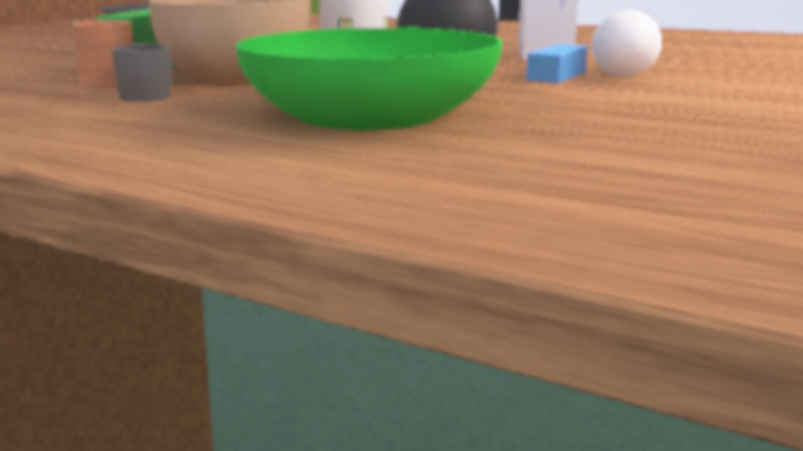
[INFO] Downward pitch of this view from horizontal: 19 degrees
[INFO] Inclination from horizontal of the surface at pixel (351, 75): 77 degrees
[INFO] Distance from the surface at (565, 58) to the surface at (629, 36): 1.6 inches
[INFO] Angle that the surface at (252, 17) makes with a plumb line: 3 degrees
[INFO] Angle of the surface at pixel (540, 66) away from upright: 0 degrees
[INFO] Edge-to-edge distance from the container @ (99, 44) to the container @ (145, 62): 1.1 inches
